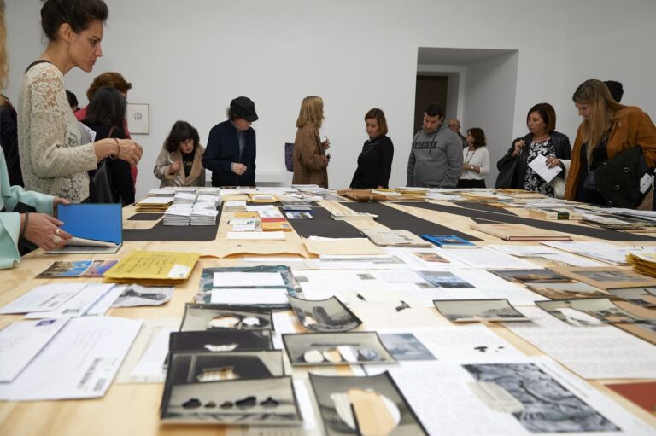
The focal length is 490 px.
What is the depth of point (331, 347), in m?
0.82
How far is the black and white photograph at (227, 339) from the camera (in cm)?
82.0
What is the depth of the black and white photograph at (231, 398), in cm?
63.6
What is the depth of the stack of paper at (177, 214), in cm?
202.9
